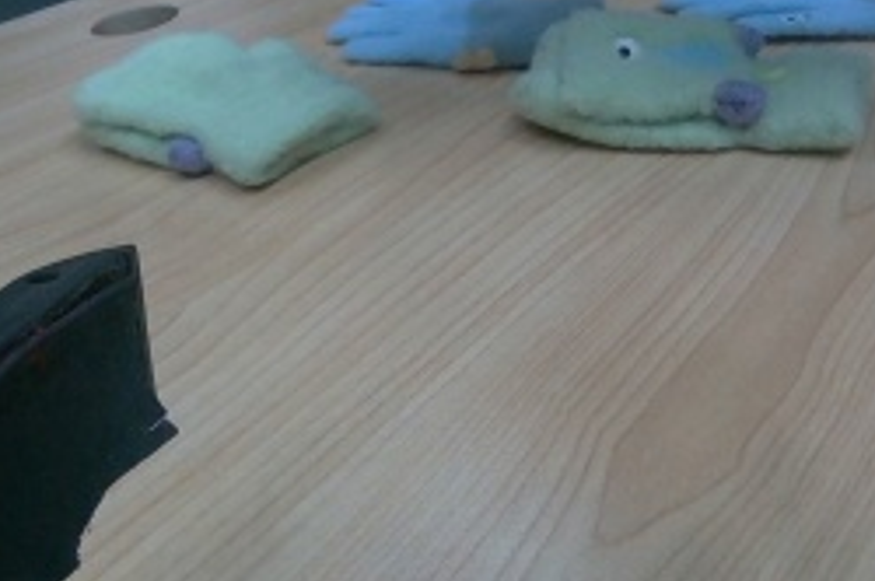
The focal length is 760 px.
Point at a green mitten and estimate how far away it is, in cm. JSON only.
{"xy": [208, 103], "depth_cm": 28.0}
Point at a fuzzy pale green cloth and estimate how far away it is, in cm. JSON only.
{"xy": [645, 82], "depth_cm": 24.8}
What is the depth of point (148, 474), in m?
0.167
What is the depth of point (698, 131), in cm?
25.1
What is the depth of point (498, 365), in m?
0.183
